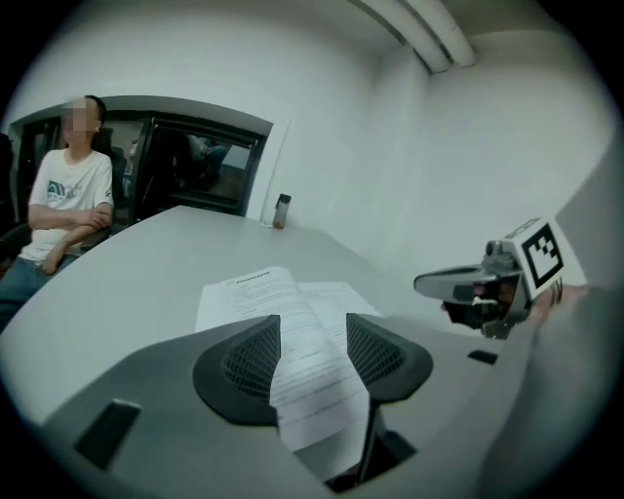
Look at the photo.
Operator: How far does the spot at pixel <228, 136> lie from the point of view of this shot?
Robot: Approximately 82.4 centimetres.
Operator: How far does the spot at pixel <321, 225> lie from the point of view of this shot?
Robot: Approximately 109.3 centimetres.
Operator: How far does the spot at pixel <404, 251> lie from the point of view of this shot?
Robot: Approximately 80.6 centimetres.
